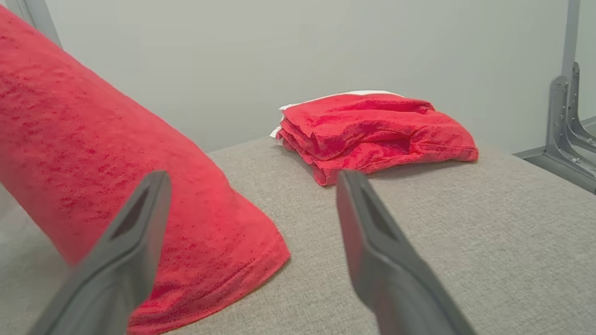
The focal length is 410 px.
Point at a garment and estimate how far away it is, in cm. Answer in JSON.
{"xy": [366, 130], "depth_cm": 38.5}
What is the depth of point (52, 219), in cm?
26.5
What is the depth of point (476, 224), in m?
0.300
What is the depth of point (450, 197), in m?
0.335
